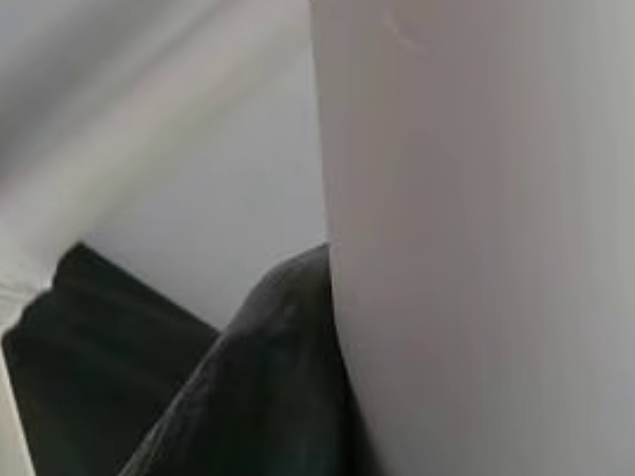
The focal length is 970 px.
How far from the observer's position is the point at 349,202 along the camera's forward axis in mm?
70

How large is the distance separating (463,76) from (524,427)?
2.4 centimetres

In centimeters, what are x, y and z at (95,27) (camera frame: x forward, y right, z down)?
(49.1, -10.7, -10.4)

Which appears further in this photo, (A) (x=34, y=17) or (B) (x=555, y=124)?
(A) (x=34, y=17)

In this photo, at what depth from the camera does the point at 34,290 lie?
0.41m

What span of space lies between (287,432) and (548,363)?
18 millimetres

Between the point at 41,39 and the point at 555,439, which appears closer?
the point at 555,439

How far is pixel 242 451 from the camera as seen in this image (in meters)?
0.06

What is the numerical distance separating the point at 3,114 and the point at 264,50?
195 mm

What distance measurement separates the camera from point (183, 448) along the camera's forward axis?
0.07 metres

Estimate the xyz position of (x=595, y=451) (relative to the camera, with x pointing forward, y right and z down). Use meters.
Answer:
(0.065, 0.019, 0.015)

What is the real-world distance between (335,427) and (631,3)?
3.6 centimetres

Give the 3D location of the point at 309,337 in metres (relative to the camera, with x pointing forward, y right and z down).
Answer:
(0.074, 0.000, 0.008)

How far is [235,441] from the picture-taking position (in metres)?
0.06

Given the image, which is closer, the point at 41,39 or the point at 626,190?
the point at 626,190

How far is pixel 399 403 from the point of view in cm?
6.9

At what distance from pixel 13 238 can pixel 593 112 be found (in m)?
0.36

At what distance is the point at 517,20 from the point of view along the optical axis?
0.194 feet

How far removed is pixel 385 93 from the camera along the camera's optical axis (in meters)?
0.07

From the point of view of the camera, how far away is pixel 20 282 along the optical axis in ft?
1.32
